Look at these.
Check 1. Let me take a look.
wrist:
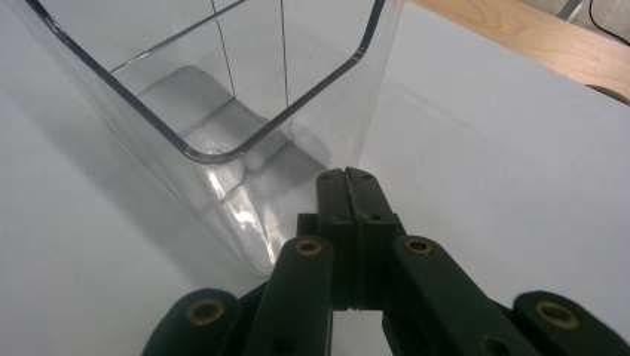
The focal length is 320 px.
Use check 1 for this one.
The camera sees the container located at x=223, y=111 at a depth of 18.3 centimetres.
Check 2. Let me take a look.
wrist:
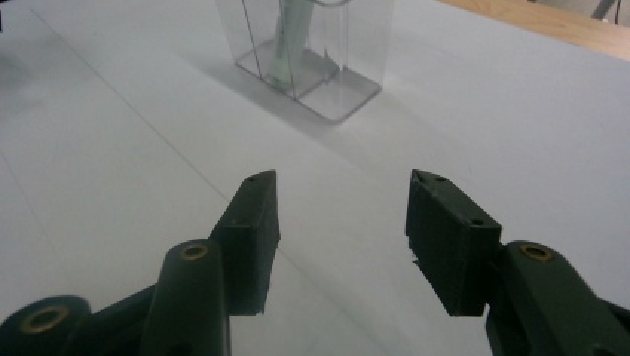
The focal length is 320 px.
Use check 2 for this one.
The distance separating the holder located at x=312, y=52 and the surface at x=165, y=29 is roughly 22.1 centimetres.
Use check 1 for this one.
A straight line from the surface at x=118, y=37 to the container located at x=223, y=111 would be 8.9 centimetres long.
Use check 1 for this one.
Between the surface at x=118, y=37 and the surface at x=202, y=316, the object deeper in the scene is the surface at x=118, y=37.
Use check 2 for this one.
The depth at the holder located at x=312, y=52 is 20.2 centimetres.
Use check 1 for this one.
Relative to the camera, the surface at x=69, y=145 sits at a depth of 16.1 centimetres.
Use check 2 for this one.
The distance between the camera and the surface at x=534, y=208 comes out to 18.6 centimetres.
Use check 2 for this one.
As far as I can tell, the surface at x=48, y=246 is 19.3 centimetres from the camera.
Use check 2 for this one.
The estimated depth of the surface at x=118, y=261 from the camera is 18.4 centimetres.
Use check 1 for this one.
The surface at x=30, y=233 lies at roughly 13.8 centimetres from the camera.
